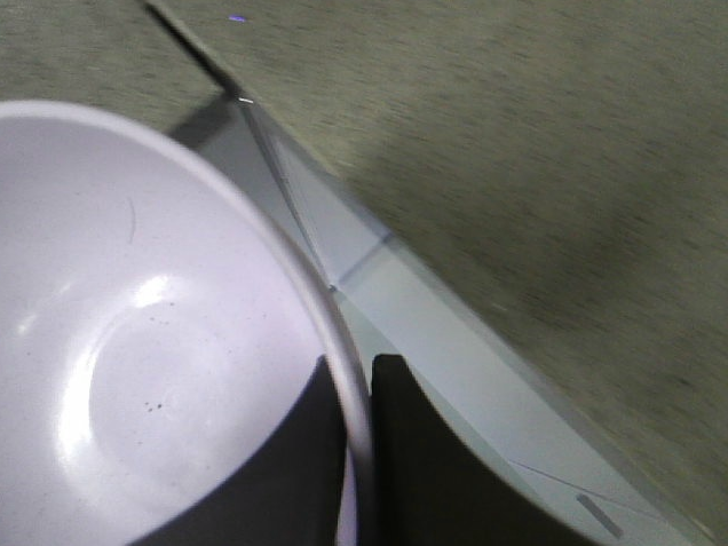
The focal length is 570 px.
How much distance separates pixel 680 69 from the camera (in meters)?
0.379

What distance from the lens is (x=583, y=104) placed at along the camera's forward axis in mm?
380

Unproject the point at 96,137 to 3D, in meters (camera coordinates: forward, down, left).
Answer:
(0.125, -0.030, 0.059)

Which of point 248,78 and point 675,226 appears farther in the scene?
point 248,78

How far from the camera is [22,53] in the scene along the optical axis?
17.50 inches

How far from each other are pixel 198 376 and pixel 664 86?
0.365 meters

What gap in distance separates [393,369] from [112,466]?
9.9cm

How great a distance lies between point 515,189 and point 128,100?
0.955 feet

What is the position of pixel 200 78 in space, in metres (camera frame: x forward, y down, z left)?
(0.424, -0.147, 0.123)

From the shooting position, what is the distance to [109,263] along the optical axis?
0.517ft

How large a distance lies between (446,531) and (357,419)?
3.5 cm

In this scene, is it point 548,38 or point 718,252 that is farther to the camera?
point 548,38

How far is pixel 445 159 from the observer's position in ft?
1.242

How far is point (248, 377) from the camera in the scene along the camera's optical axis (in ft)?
0.500

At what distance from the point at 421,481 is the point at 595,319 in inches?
11.64

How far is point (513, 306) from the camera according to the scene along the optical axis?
1.121 feet

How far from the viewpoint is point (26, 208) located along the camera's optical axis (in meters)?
0.143

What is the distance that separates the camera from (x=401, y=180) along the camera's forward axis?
376mm

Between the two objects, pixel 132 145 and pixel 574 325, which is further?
pixel 574 325

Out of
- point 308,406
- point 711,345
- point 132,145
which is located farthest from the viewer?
point 711,345

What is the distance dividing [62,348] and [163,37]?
1.160 feet

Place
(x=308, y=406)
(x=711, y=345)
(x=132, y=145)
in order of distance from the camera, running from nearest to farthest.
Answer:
(x=308, y=406), (x=132, y=145), (x=711, y=345)

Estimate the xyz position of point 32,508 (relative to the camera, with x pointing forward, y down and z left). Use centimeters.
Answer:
(15.3, 6.2, 8.8)
